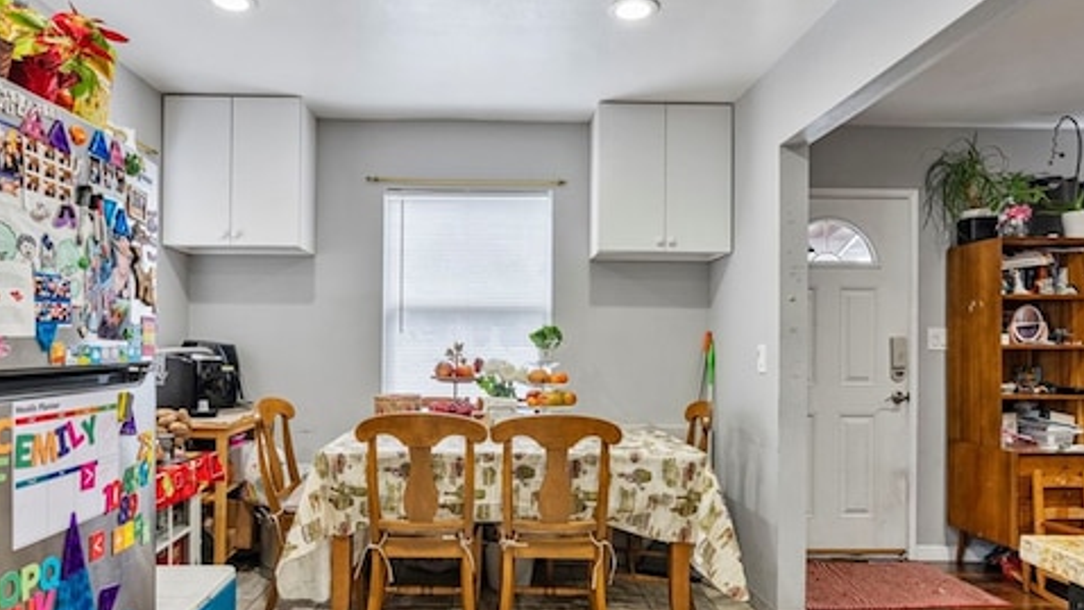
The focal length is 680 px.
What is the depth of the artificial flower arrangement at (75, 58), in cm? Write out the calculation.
Opposite edges: (9, 40), (129, 40)
Actual size ≈ 26.5 cm
Apparent size = 129 - 9 = 120 px
Distance = focal length · actual size / apparent size = 680 · 26.5 / 120 = 150.2 cm
